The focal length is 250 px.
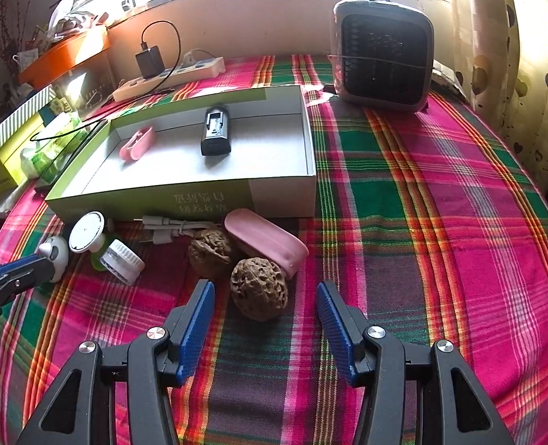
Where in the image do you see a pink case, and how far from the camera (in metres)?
[266, 241], 0.124 metres

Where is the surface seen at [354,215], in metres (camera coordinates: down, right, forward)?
(-0.005, 0.053, 0.156)

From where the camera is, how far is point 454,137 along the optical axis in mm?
211

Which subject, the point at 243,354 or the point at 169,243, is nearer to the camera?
the point at 243,354

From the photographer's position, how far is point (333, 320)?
0.089 metres

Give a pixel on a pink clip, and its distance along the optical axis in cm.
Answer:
[137,141], 21.9 cm

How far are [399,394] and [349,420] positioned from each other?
5.7 centimetres

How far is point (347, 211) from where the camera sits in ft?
0.521

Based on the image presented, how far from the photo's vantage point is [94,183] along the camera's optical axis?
21.3 cm

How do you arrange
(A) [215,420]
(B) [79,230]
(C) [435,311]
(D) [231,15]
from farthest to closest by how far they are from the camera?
(D) [231,15]
(B) [79,230]
(C) [435,311]
(A) [215,420]

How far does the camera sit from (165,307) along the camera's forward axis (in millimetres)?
127

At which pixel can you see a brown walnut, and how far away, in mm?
[259,293], 103 mm

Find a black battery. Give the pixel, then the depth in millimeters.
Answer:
(215, 134), 199 millimeters

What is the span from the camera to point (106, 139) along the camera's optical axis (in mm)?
237

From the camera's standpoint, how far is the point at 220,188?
138mm

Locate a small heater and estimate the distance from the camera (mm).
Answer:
(382,62), 198 mm

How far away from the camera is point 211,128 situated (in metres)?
0.205

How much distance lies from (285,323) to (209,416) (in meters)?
0.063

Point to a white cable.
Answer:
[171, 227]

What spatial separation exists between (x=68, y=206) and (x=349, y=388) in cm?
24.5

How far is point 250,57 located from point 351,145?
1.399ft

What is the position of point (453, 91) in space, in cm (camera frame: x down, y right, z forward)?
(-22.6, 31.3, 29.2)
